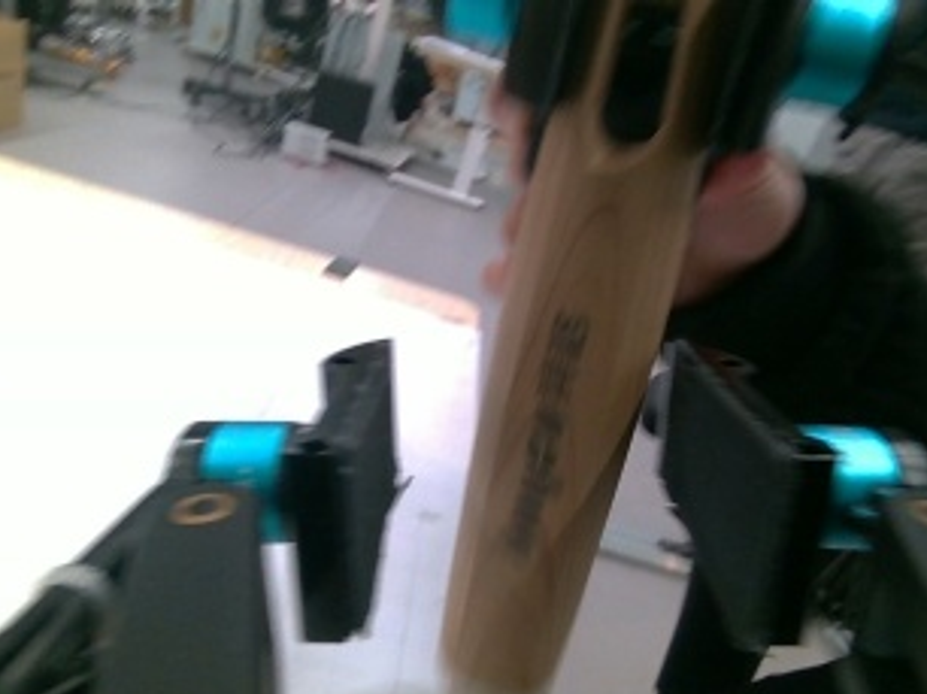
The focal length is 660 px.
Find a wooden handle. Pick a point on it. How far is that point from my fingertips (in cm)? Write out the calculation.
Where the fingertips would meet: pixel (522, 407), depth: about 11.4 cm
Wooden handle: pixel (610, 192), depth: about 11.3 cm
Forward = object depth - fingertip depth = 11.3 - 11.4 = -0.1 cm
Right of the fingertips: about 1.5 cm
Down from the fingertips: about -3.7 cm
Straight-line distance = sqrt(forward^2 + right^2 + down^2) = sqrt((-0.1)^2 + 1.5^2 + (-3.7)^2) = 4.0 cm
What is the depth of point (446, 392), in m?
0.439
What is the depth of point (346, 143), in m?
3.437
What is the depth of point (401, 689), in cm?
24.2
